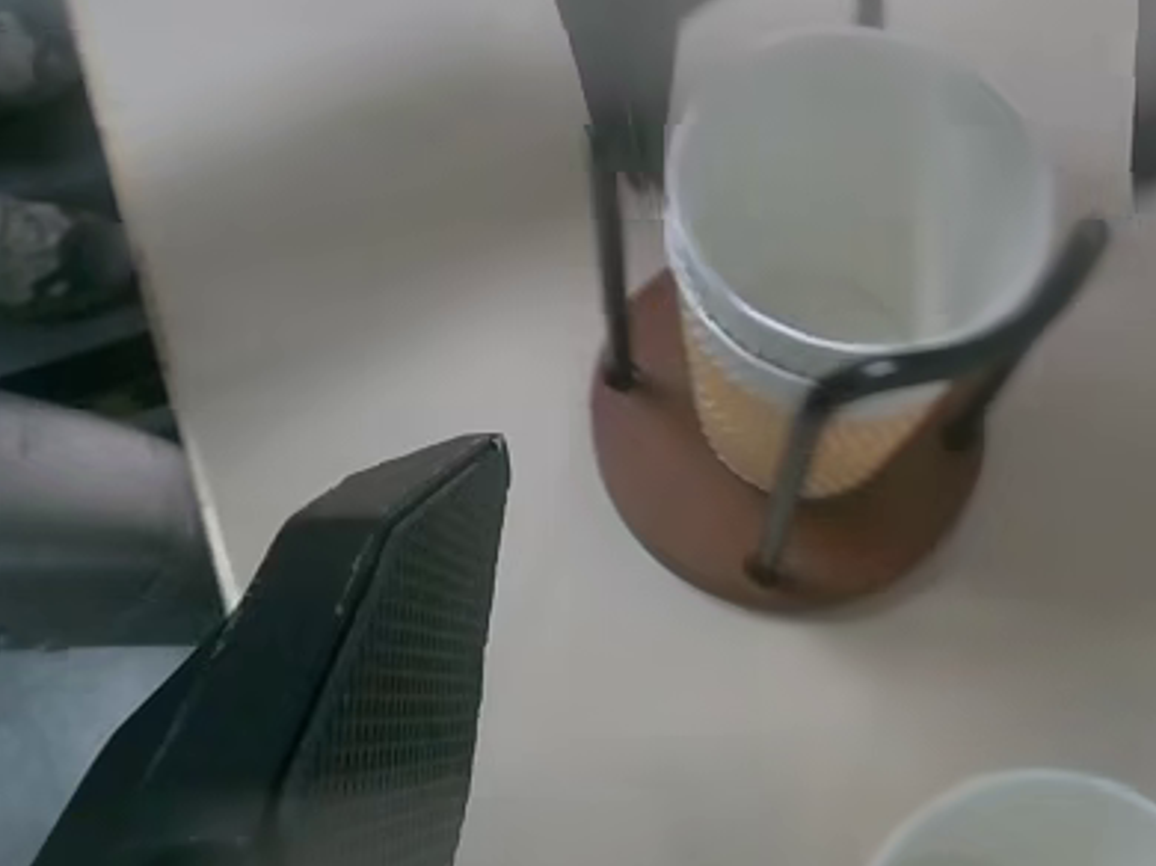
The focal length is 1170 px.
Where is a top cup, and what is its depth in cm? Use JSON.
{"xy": [861, 197], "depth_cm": 26.8}
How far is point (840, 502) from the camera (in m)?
0.302
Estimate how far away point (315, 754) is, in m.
0.061
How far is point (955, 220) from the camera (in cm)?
25.9
